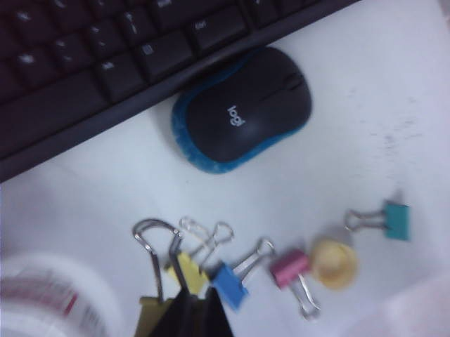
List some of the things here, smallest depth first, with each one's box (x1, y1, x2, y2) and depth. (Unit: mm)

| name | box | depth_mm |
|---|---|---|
| yellow binder clip | [132, 219, 181, 337] | 93 |
| black keyboard | [0, 0, 357, 182] | 166 |
| white plastic container | [1, 254, 122, 337] | 173 |
| black blue computer mouse | [172, 48, 311, 173] | 176 |
| yellow binder clip | [165, 217, 234, 295] | 200 |
| blue binder clip | [212, 238, 275, 311] | 204 |
| pink binder clip | [270, 249, 320, 320] | 212 |
| yellow tape roll | [310, 239, 358, 290] | 226 |
| teal binder clip | [345, 201, 409, 241] | 237 |

